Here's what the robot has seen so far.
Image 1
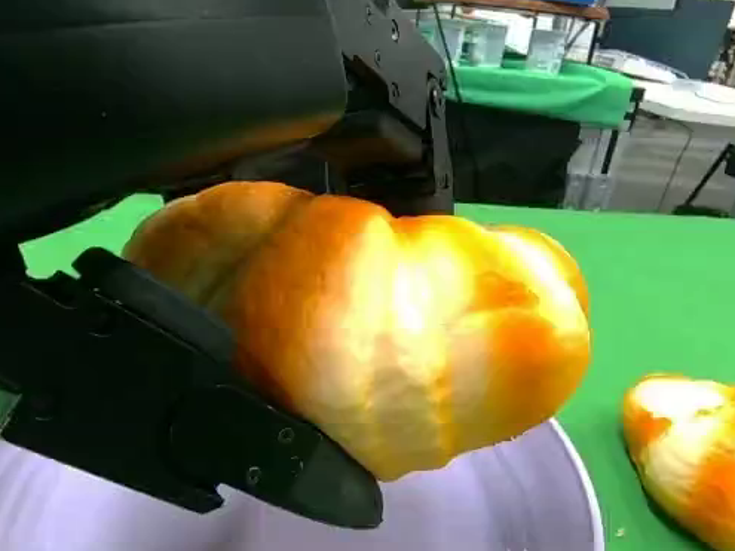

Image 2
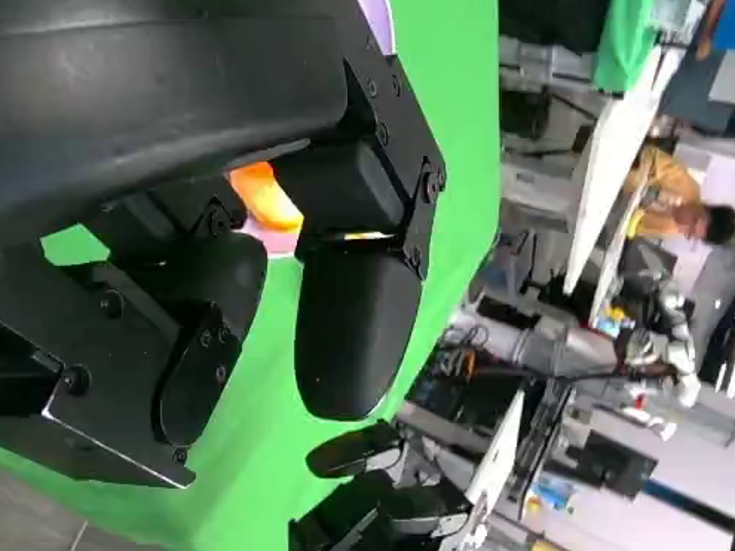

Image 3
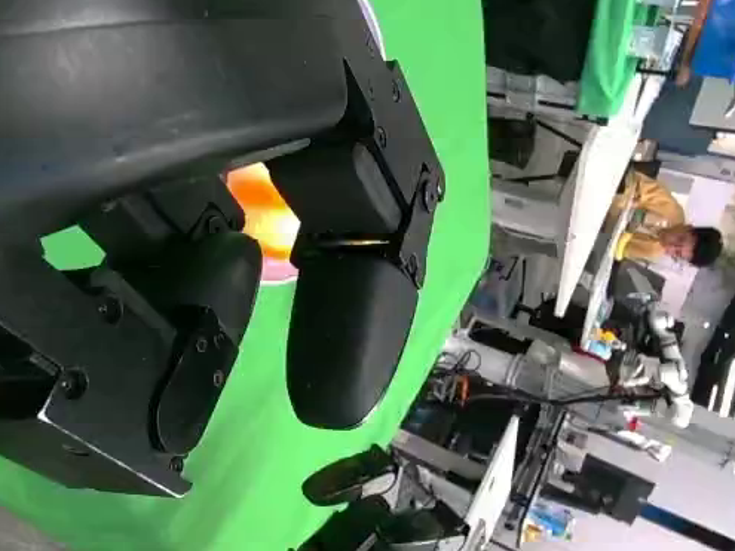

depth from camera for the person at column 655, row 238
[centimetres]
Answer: 270.3
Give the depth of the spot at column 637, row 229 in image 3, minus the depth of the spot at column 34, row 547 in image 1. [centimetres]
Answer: 258.9
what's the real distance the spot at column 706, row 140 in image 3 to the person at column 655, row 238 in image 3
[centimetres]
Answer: 105.1
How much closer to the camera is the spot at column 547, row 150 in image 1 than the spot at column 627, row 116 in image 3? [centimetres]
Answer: 55.7
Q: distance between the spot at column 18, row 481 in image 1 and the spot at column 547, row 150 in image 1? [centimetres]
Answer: 81.3
